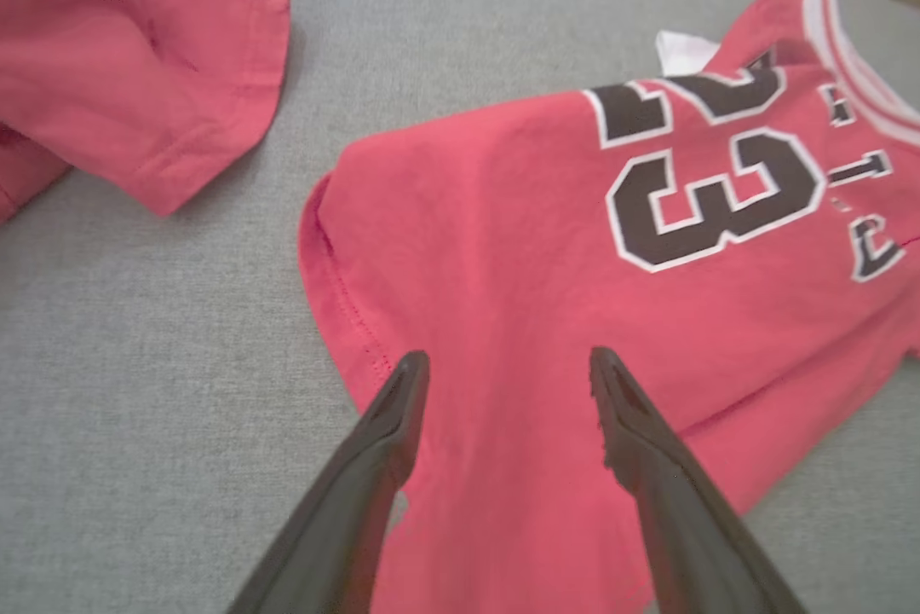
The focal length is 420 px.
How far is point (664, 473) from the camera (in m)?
0.071
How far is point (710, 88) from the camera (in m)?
0.153
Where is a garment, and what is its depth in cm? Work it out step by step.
Pixel: (701, 220)
Endpoints: (608, 86), (754, 502)
Size in pixels = sqrt((754 - 608)^2 + (502 - 86)^2) = 441 px
Physical size ≈ 16.3 cm
Depth = focal length * physical size / size in pixels = 420 * 16.3 / 441 = 15.5 cm
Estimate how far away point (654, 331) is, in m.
0.154
